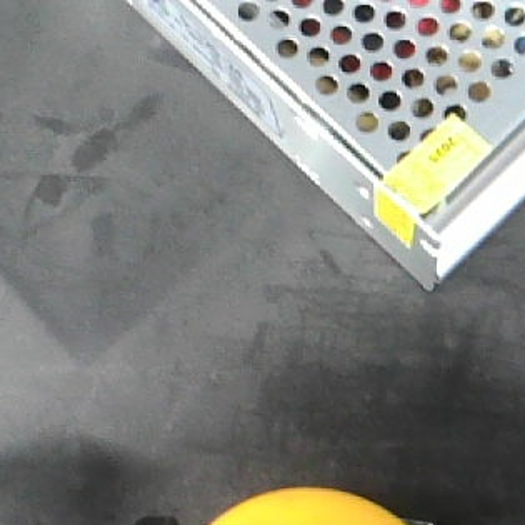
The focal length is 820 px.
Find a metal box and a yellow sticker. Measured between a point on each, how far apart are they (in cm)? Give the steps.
Metal box: pixel (349, 82), depth ≈ 15.7 cm
Yellow sticker: pixel (442, 162), depth ≈ 15.2 cm
Difference in the image plane ≈ 2.4 cm
Depth difference = 15.7 − 15.2 = 0.5 cm
Straight-line distance = √(difference in the image plane² + depth difference²) = √(2.4² + 0.5²) = 2.5 cm
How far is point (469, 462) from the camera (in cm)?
18.1
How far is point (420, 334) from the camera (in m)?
0.19
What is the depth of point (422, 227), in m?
0.15
